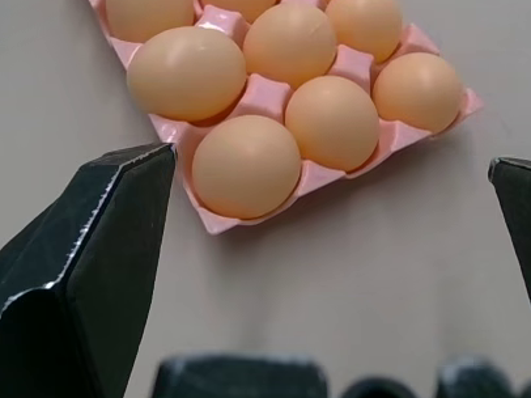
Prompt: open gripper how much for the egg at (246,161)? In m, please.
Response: 0.042 m

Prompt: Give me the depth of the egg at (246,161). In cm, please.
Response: 19.0 cm

